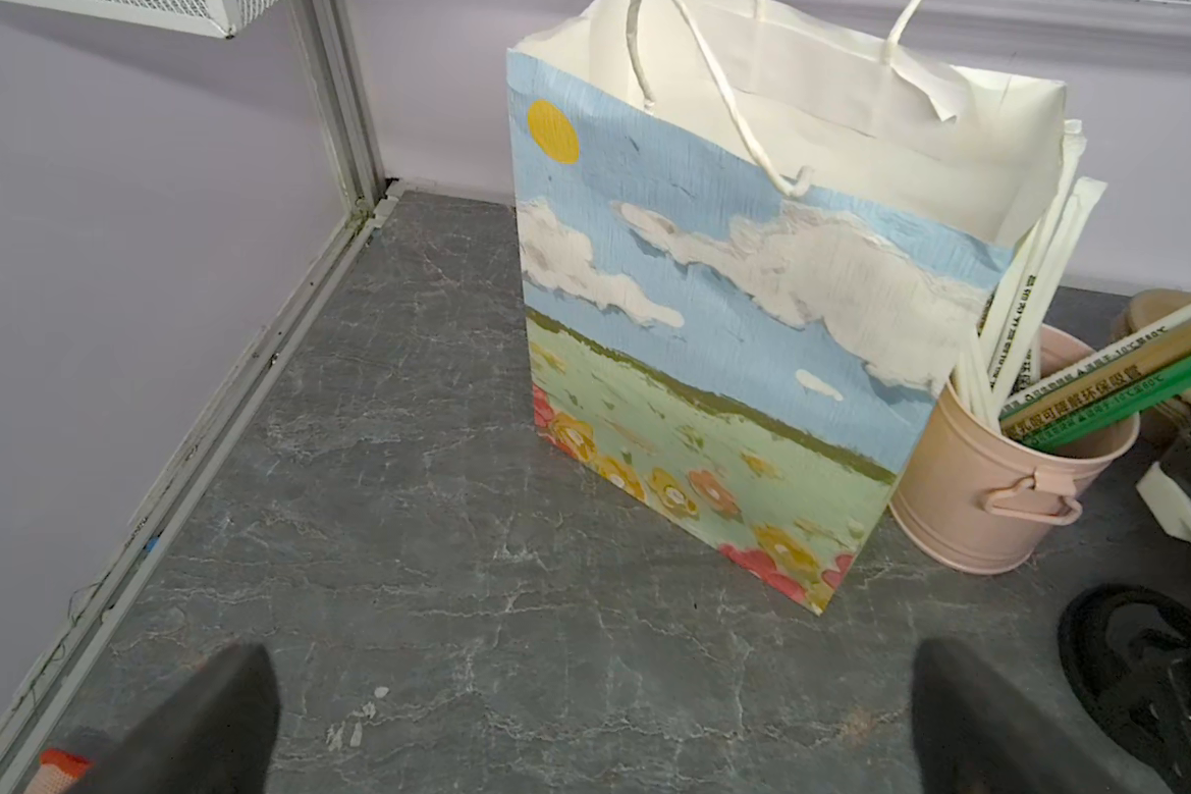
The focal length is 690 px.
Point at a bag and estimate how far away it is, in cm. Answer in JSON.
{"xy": [753, 311], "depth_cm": 29.2}
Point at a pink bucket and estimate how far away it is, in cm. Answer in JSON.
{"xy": [984, 493], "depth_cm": 37.2}
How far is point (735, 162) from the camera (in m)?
0.25
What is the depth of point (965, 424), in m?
0.36
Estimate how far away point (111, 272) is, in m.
0.45
